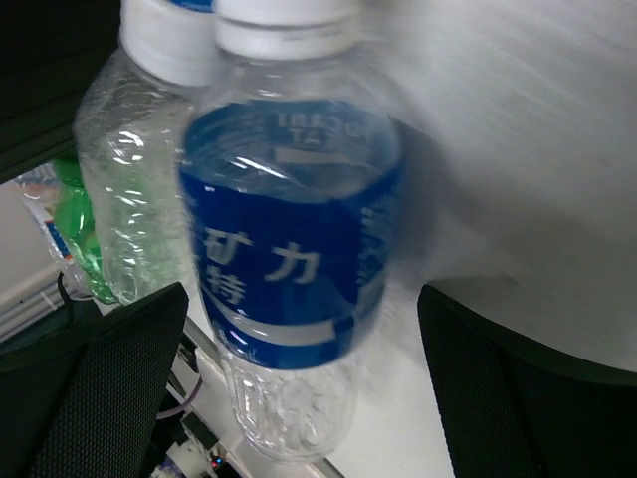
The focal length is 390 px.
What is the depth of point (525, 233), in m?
0.107
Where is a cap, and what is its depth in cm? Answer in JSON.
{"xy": [166, 37], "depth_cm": 9.9}
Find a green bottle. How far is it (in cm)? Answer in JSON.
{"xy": [74, 221], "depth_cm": 27.1}
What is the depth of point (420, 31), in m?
0.096
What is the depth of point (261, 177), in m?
0.094
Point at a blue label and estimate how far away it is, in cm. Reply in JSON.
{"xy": [291, 269], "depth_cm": 10.1}
